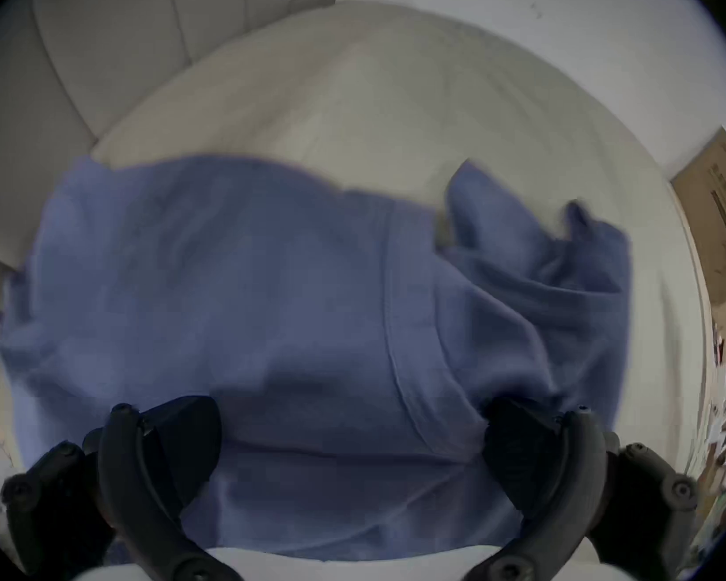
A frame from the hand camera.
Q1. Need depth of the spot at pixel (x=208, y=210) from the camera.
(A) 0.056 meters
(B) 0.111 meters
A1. B

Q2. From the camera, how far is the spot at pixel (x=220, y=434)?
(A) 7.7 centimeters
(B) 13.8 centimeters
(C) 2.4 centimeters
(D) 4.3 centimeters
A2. A

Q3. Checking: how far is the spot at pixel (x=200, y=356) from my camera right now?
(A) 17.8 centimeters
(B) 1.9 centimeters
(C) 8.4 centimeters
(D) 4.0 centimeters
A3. C

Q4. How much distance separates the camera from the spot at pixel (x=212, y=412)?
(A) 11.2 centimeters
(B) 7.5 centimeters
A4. B

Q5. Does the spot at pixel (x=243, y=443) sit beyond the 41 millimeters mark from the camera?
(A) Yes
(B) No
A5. A

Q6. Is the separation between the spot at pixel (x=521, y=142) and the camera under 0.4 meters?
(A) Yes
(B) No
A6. A

